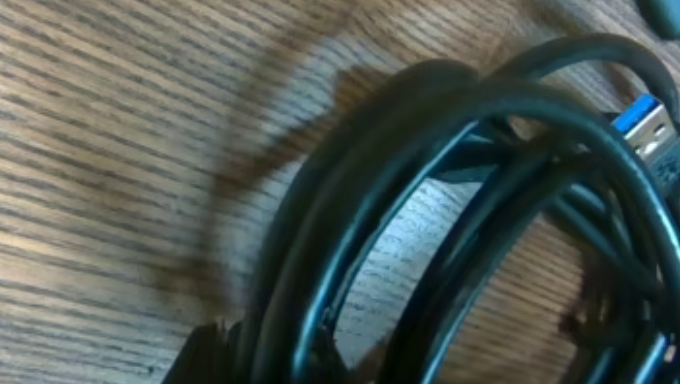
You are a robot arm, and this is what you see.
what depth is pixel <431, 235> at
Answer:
Around 14.9 centimetres
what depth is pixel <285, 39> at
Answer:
Around 11.2 centimetres
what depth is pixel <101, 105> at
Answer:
Around 9.9 centimetres
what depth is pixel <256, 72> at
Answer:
Around 11.2 centimetres
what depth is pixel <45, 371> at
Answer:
Around 11.1 centimetres
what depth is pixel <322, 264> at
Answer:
Around 8.4 centimetres
